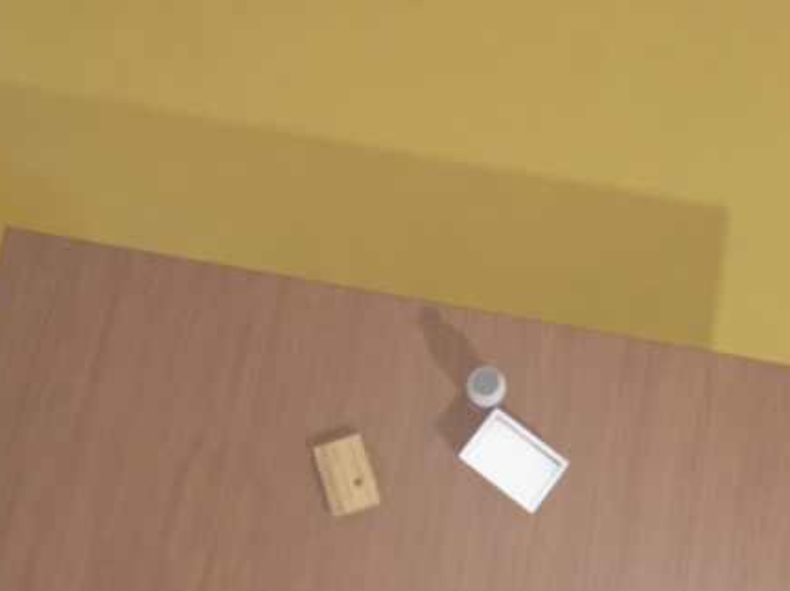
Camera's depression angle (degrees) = 76°
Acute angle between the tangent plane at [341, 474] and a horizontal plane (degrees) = 0°
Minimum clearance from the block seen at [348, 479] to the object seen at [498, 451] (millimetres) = 110 mm
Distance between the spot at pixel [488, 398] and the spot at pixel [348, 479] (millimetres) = 208 mm
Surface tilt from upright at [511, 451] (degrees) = 90°
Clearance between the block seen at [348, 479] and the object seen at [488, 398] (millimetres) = 142 mm
